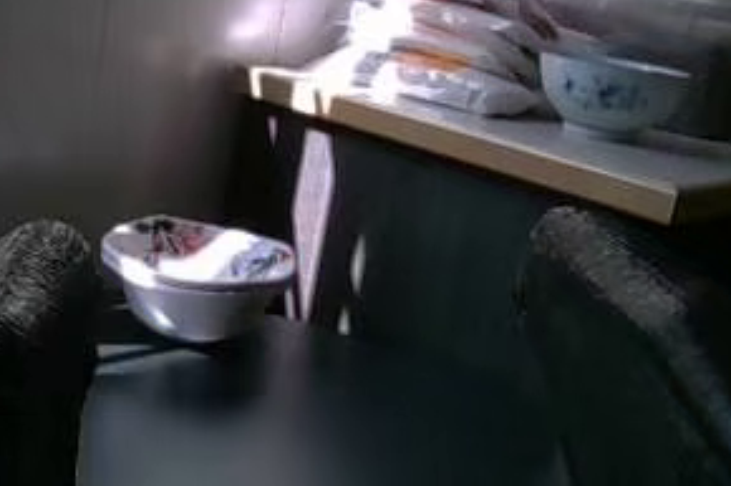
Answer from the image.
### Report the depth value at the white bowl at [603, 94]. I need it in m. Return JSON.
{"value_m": 0.785}

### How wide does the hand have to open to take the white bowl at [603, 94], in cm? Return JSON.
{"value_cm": 5.9}

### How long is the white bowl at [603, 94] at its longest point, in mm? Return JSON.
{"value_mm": 101}

